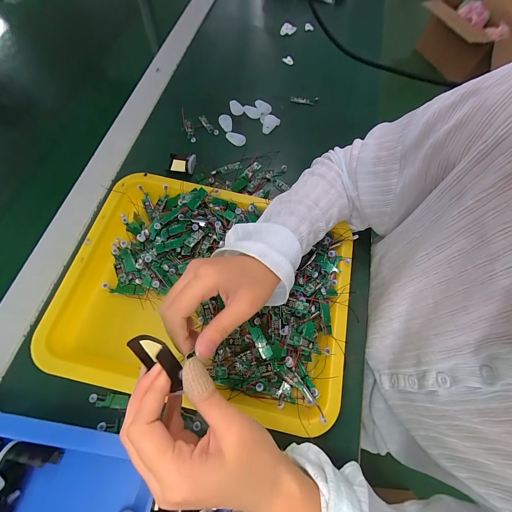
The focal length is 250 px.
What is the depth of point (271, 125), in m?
0.44
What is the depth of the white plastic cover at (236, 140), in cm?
43.1
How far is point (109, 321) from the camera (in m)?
0.29
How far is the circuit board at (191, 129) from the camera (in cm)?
43.7
